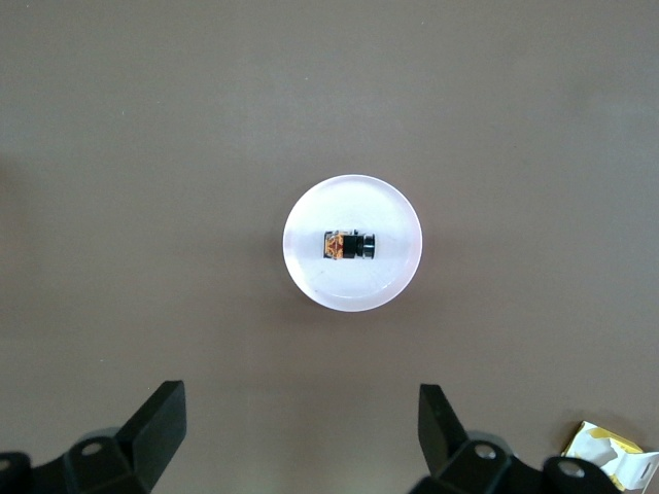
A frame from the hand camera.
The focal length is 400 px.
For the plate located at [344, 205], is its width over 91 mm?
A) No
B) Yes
B
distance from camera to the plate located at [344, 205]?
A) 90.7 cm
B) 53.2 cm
B
